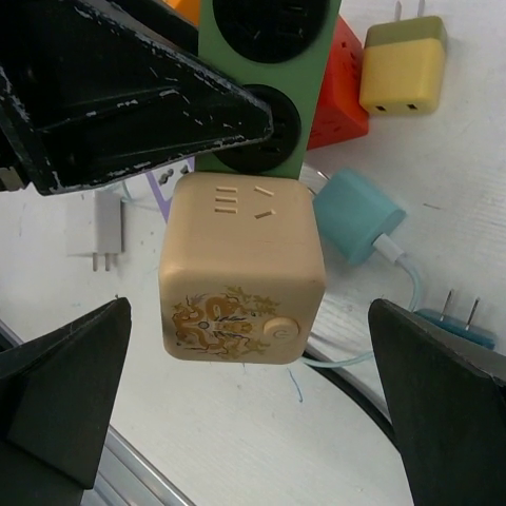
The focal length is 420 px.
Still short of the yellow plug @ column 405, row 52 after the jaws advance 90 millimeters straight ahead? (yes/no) yes
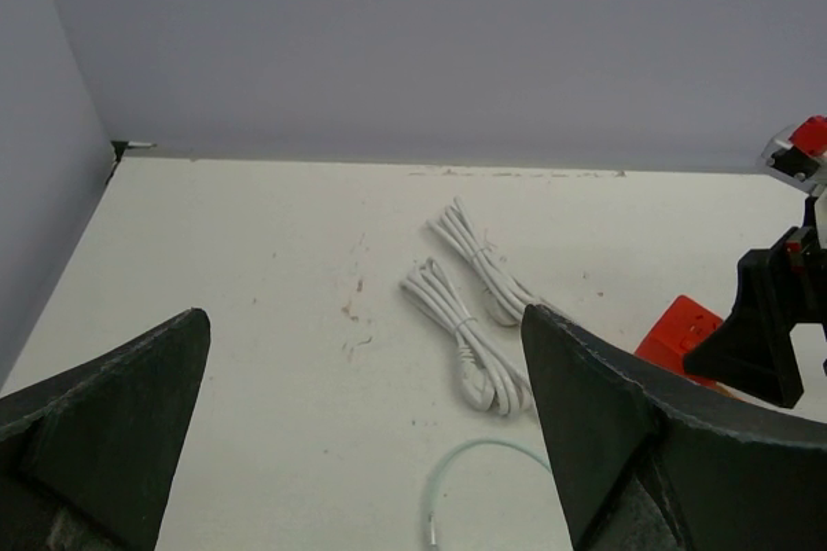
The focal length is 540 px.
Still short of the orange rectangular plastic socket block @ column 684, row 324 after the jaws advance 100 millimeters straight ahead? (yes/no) yes
